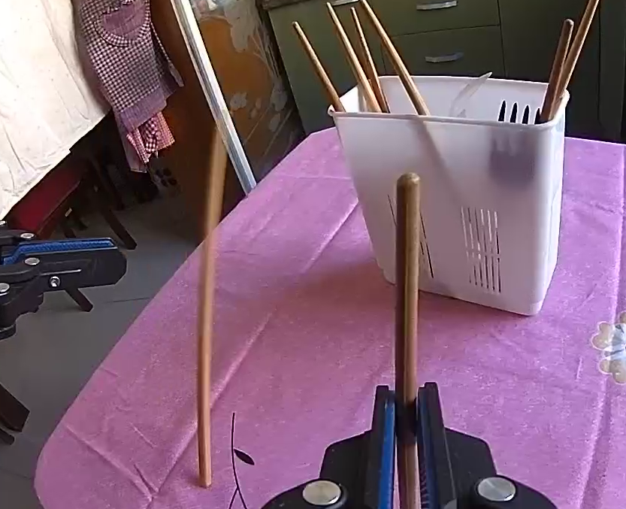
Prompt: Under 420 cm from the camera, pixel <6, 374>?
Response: yes

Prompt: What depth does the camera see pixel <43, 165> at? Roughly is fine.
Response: approximately 103 cm

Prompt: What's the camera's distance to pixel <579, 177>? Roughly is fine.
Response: approximately 41 cm

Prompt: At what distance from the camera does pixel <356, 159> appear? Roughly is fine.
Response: approximately 30 cm

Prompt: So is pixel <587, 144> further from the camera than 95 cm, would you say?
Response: no

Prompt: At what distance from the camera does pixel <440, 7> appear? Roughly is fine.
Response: approximately 151 cm

